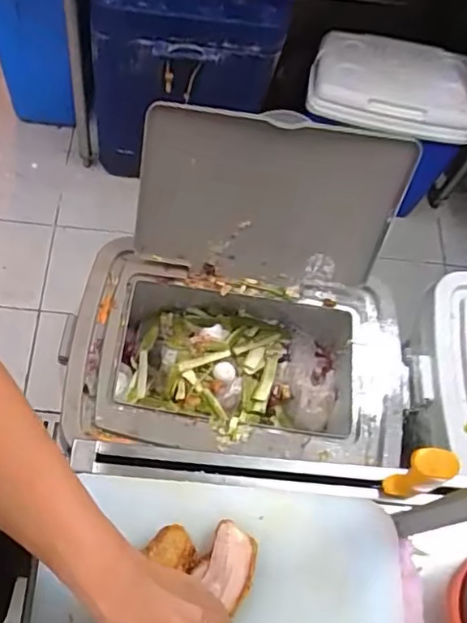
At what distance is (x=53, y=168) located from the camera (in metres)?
1.78

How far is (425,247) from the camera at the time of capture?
191.0 centimetres

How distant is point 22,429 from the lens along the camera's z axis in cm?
37.2

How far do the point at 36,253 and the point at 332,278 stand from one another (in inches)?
42.25

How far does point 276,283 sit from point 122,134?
99.7cm

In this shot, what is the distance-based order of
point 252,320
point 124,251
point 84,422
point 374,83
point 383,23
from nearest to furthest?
point 84,422
point 124,251
point 252,320
point 374,83
point 383,23

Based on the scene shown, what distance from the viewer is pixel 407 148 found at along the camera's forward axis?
0.81m

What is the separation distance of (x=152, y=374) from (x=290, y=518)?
1.683 ft

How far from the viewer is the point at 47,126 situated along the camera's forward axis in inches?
73.37

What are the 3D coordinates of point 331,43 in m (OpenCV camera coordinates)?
(0.244, -0.710, 1.697)

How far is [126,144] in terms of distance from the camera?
1707mm

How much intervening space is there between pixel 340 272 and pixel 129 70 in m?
0.93

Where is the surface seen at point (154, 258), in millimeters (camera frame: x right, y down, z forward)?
(-128, -79, 881)

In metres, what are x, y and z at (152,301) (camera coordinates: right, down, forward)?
(-0.151, -0.015, 1.015)

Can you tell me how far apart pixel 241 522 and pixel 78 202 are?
141.0 cm

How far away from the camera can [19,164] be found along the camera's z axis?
69.72 inches

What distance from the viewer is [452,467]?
19.60 inches

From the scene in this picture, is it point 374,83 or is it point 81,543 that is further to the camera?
point 374,83

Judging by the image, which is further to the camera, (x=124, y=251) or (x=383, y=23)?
(x=383, y=23)

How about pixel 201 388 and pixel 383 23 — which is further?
pixel 383 23

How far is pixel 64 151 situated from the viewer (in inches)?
73.35

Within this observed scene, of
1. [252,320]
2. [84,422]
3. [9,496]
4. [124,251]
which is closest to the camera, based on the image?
[9,496]

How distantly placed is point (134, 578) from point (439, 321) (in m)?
0.69
